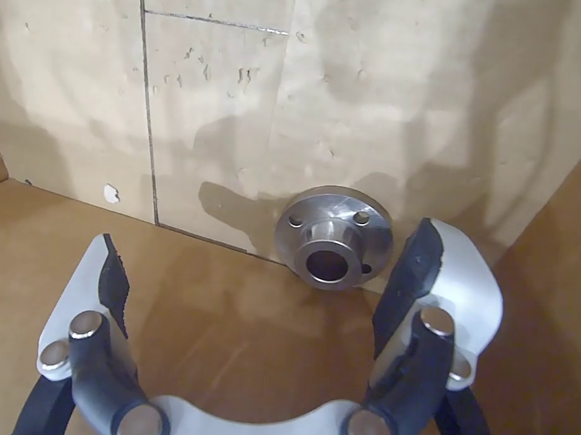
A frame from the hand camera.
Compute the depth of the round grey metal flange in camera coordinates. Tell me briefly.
Roughly 146 millimeters.

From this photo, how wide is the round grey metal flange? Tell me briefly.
About 61 millimeters, judging by the image.

